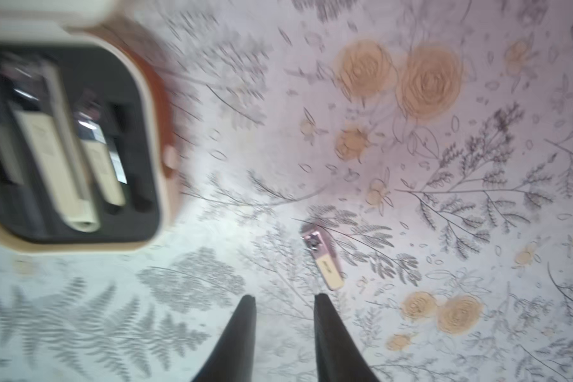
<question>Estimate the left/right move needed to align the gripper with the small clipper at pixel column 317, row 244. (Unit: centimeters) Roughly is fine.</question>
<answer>2 cm right to line up with the small clipper at pixel column 317, row 244.</answer>
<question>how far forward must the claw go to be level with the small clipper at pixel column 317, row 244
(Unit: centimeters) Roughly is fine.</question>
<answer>5 cm along the approach axis.</answer>
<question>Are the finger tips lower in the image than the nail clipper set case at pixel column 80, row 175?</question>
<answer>Yes.</answer>
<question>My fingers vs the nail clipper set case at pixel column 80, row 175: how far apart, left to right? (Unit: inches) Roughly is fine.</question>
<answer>I'd say 5 in left.</answer>
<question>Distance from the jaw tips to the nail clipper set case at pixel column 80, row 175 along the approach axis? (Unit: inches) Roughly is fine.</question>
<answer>Estimated 2 in.</answer>
